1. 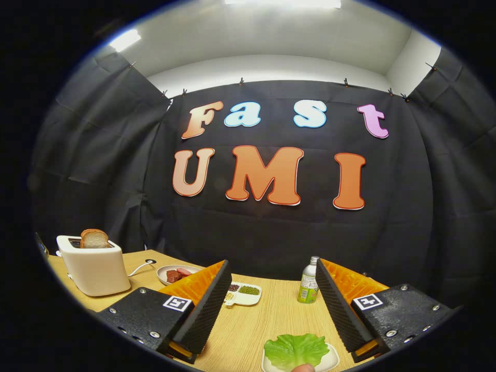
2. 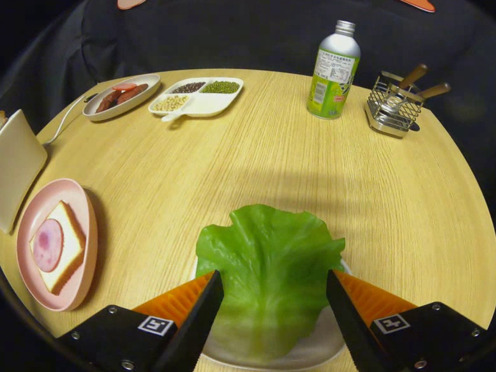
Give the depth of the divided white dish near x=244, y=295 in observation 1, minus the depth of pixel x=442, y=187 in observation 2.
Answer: 9 inches
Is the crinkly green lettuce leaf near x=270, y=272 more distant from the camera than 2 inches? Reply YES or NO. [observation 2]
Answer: YES
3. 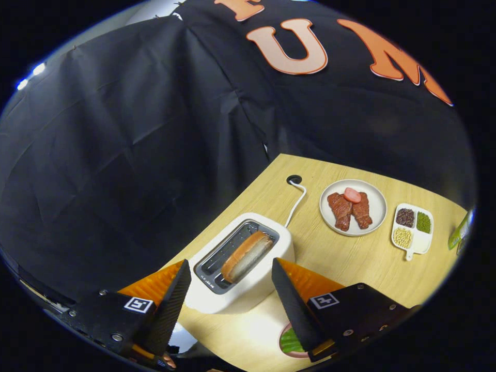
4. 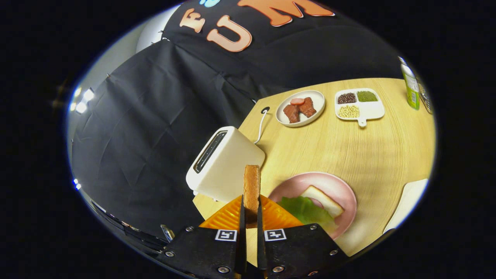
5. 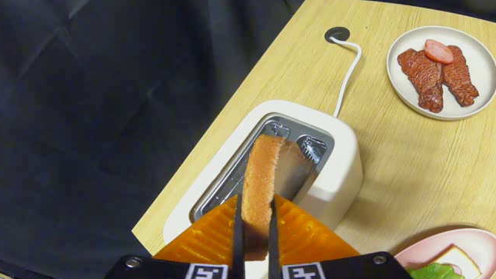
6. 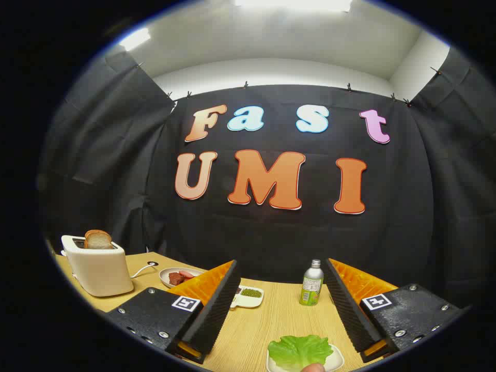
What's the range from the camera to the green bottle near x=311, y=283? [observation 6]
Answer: 16 inches
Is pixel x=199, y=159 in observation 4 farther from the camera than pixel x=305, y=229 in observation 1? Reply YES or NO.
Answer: NO
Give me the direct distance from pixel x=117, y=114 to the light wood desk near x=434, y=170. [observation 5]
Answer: 30 inches
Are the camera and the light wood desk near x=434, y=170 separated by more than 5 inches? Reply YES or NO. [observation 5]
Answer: YES
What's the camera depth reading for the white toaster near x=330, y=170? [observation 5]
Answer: 8 inches
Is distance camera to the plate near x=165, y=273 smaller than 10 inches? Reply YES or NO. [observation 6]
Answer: NO
